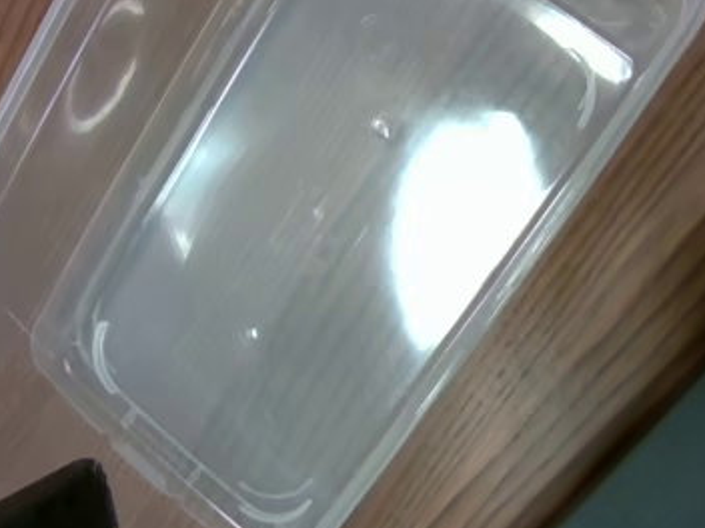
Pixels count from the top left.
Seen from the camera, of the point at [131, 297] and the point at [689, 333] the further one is the point at [131, 297].
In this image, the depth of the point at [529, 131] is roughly 11.0 in.
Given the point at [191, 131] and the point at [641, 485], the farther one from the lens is the point at [191, 131].
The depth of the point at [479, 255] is 11.4 in.
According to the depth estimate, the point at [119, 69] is 13.7 in from the camera.
